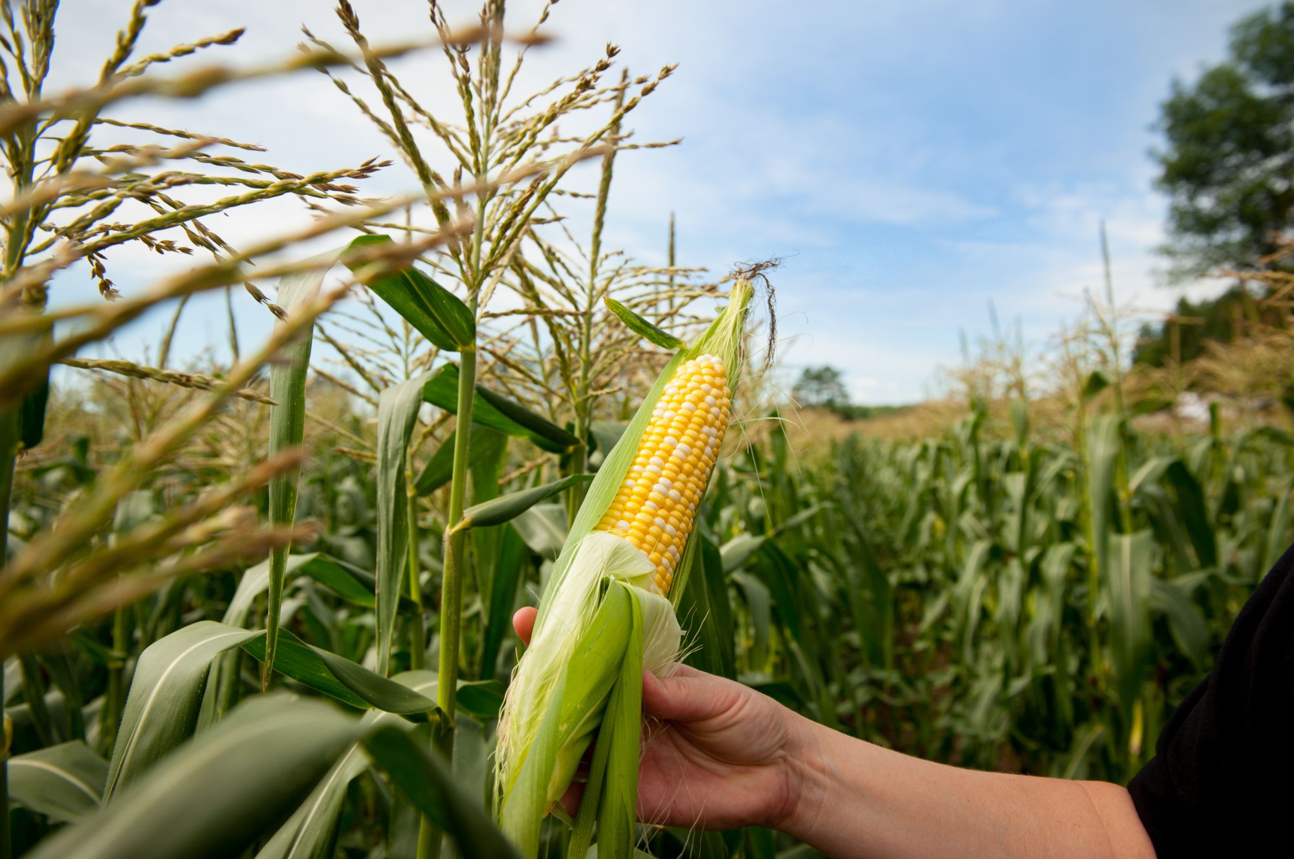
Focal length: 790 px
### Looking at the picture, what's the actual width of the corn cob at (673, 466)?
4.0 centimetres

